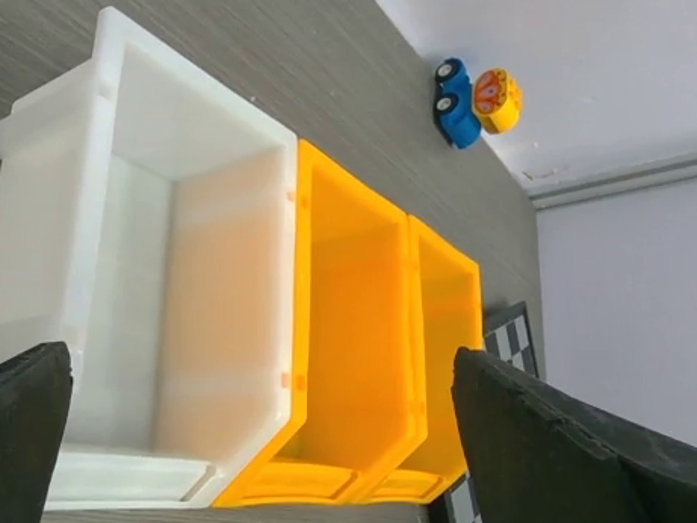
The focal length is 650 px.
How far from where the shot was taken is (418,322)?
406 mm

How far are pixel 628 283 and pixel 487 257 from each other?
10.14 inches

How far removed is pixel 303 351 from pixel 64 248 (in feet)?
0.406

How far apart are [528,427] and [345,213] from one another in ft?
0.963

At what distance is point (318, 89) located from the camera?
512mm

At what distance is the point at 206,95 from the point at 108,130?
0.061m

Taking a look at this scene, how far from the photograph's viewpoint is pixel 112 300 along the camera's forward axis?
0.306 meters

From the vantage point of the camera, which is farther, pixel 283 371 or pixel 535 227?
pixel 535 227

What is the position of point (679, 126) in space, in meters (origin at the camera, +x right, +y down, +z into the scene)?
(0.404, -0.166, 0.857)

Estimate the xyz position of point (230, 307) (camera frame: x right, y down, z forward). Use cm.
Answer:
(-5.7, 2.2, 30.8)

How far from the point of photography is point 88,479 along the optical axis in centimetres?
24.3

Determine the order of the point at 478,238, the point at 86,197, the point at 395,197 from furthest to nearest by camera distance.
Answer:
the point at 478,238 → the point at 395,197 → the point at 86,197

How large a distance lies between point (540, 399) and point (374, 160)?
0.480 m

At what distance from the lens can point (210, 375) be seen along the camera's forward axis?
0.998 feet

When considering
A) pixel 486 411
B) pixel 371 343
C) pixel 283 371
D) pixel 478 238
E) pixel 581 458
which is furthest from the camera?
pixel 478 238

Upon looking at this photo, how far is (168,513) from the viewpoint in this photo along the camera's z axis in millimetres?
313

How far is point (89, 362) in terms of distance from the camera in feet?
0.946

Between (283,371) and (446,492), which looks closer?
(283,371)

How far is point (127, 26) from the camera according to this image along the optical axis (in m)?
0.239

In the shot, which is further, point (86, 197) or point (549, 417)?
point (86, 197)

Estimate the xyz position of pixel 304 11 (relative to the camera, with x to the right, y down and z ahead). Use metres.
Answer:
(-0.036, -0.196, 0.516)

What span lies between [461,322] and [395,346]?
0.120m

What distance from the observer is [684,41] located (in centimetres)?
72.2
